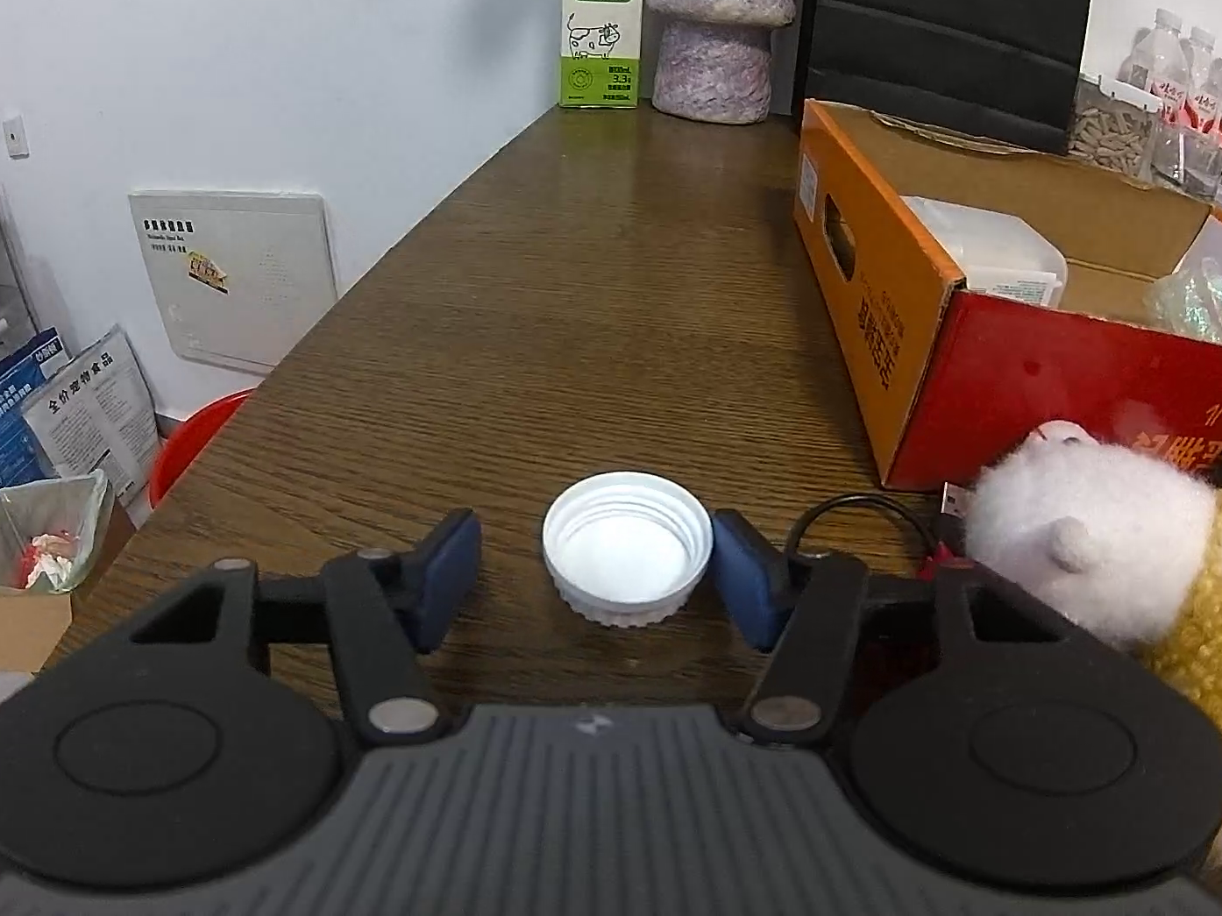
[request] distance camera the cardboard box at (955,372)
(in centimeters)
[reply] 15.7 centimeters, roughly.
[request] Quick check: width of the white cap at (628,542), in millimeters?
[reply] I'd put it at 37 millimeters.
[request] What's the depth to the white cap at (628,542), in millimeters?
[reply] About 146 millimeters.
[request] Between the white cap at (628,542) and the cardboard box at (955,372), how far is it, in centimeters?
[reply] About 9.7 centimeters, straight-line.
